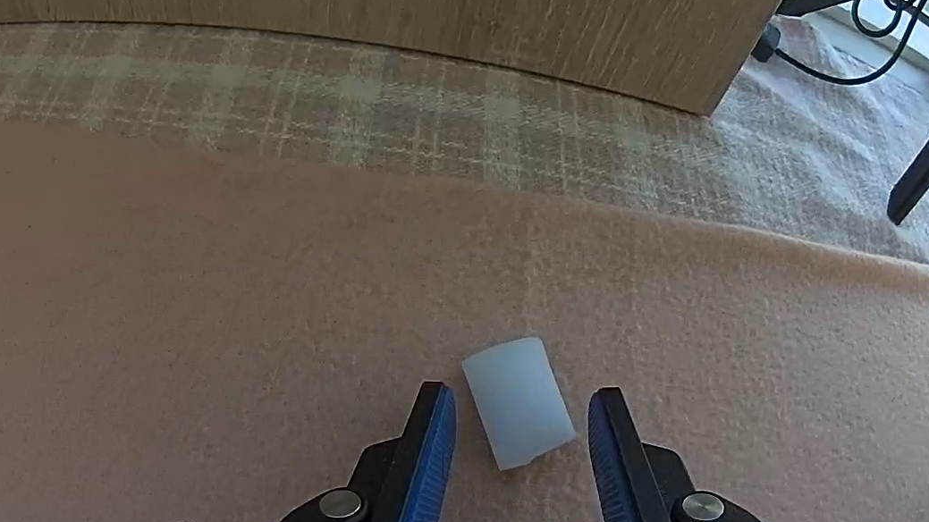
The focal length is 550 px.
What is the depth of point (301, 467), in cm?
11.5
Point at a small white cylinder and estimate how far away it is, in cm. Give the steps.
Position in the image: (517, 415)
Opposite edges: (497, 344), (539, 456)
Apparent size = √((539 - 497)² + (456 - 344)²) = 120 px
True size ≈ 2.9 cm
Depth = focal length · true size / apparent size = 550 · 2.9 / 120 = 13.3 cm
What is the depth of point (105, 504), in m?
0.095
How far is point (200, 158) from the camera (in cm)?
14.1
